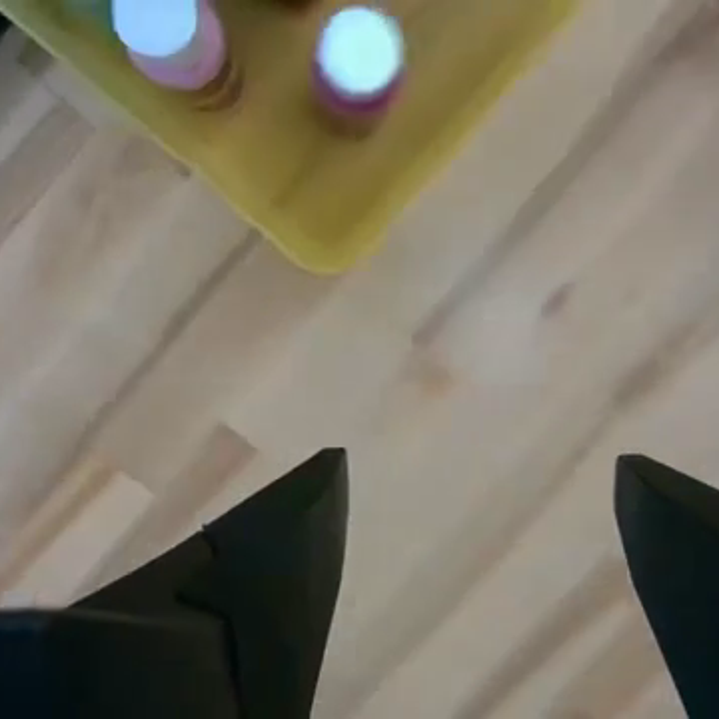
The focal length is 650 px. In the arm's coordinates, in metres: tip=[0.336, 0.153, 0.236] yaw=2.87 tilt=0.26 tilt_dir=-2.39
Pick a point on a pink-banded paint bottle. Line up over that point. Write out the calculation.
Pink-banded paint bottle: at (360, 56)
Going straight down, the gripper lands at: (386, 346)
Gap right in the image ≈ -0.014 m
Gap up in the image ≈ 0.107 m
Image right, in the arm's axes = (cos(yaw), sin(yaw)) = (cos(2.87), sin(2.87)) = (-0.963, 0.268)
Image up, in the arm's axes = (-sin(yaw), cos(yaw)) = (-0.268, -0.963)
Move = gap right · image right + gap up · image up = -0.014 · (-0.963, 0.268) + 0.107 · (-0.268, -0.963) = (-0.015, -0.107) m
Goal = tip + move = (0.336, 0.153) + (-0.015, -0.107) = (0.321, 0.046) m
Distance to move = √((-0.015)² + (-0.107)²) = 0.108 m
Lined up already (within 0.02 m)? 0.108 ≥ 0.02, so no
